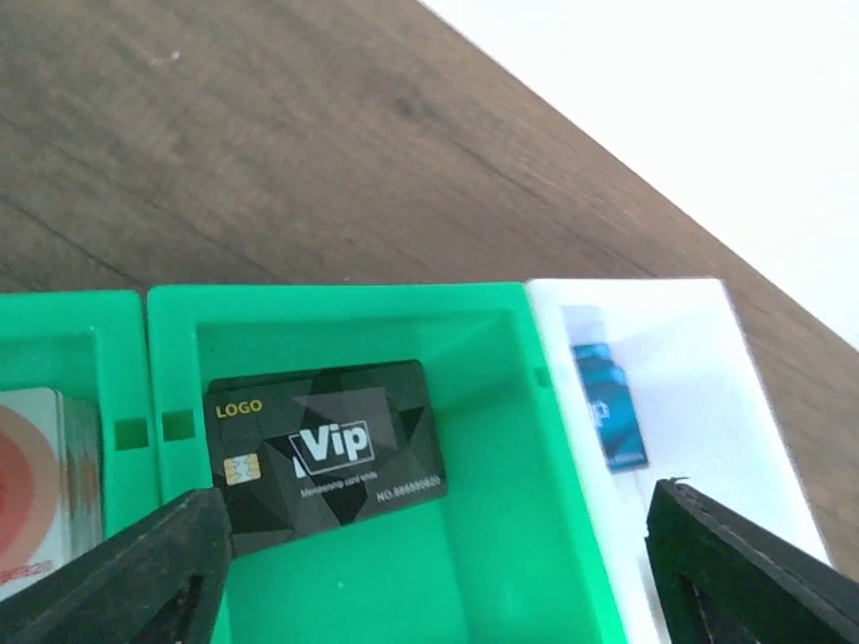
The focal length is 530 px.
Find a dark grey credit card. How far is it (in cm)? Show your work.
Position in the image: (317, 450)
Edges: (305, 372), (341, 525)
Span in the image = sqrt((341 - 305)**2 + (525 - 372)**2) = 157 px
True span ~ 5.7 cm
Distance = focal length * true span / span in the image = 530 * 5.7 / 157 = 19.2 cm
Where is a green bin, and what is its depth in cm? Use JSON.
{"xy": [493, 562], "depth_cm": 19.9}
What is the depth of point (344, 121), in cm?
27.9
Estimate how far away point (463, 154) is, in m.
0.312
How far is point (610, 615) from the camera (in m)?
0.157
